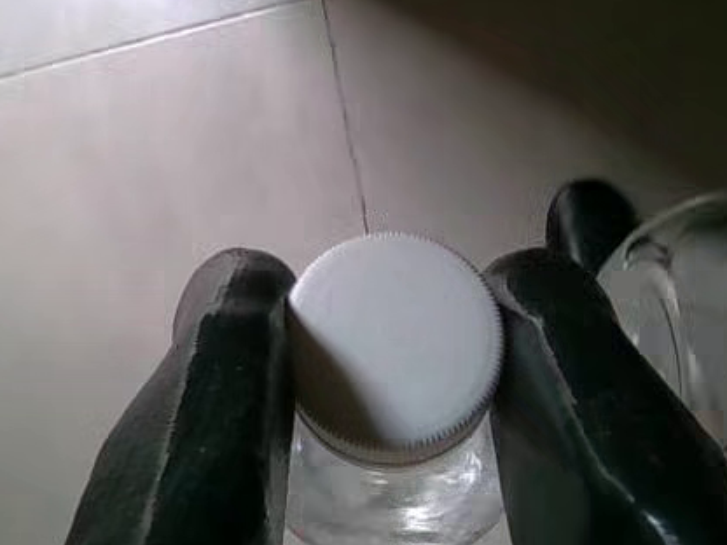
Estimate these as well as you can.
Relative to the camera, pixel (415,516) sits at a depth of 10 cm.
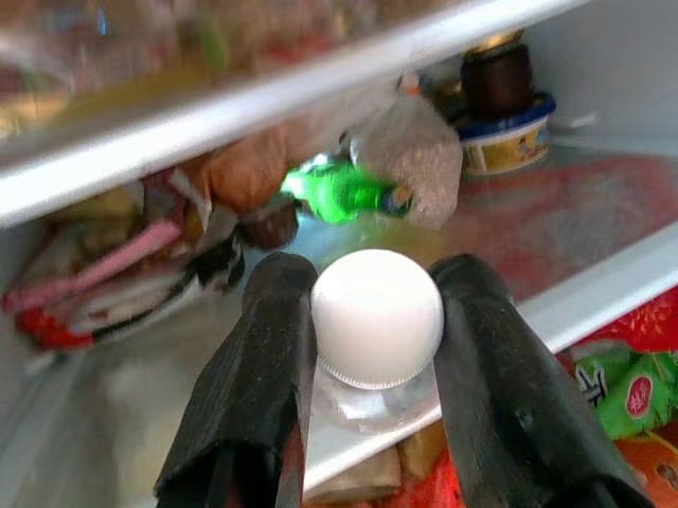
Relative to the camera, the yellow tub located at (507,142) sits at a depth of 42 cm.
